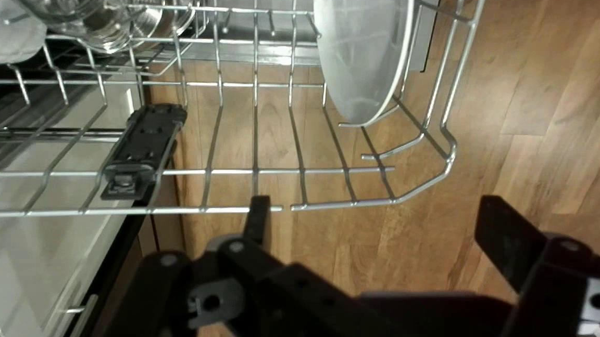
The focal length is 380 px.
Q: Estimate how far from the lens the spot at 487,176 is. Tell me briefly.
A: 1260 mm.
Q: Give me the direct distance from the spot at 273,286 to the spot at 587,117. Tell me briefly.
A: About 1409 mm.
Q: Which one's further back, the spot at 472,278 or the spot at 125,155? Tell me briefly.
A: I think the spot at 472,278.
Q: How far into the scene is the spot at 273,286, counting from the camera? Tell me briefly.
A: Maybe 90 mm.
